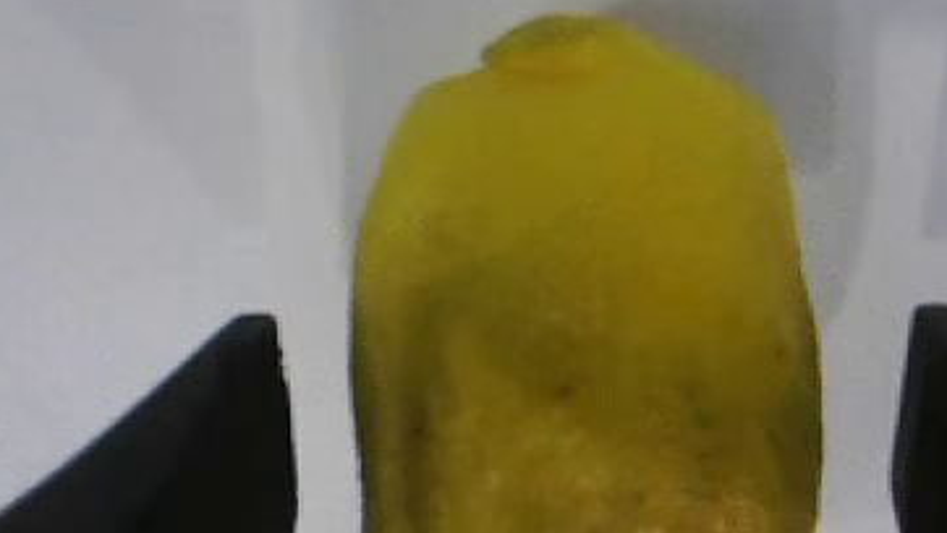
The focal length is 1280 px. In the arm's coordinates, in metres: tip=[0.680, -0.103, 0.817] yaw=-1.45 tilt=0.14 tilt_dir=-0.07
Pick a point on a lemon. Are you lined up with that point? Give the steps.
Lemon: at (584, 450)
Spot straight below the gripper: (589, 399)
Offset right in the picture ≈ -0.002 m
Offset up in the picture ≈ 0.007 m (measured parallel to the ground, though from here the point appears below the landing spot)
Picture right, in the arm's axes = (cos(yaw), sin(yaw)) = (cos(-1.45), sin(-1.45)) = (0.121, -0.993)
Picture up, in the arm's axes = (-sin(yaw), cos(yaw)) = (0.993, 0.121)
Move = offset right × picture right + offset up × picture up = -0.002 × (0.121, -0.993) + 0.007 × (0.993, 0.121) = (0.007, 0.003) m
Goal = tip + move = (0.680, -0.103) + (0.007, 0.003) = (0.687, -0.100) m
Distance to move = √(0.007² + 0.003²) = 0.008 m
Lined up (within 0.02 m)? 0.008 < 0.02, so yes
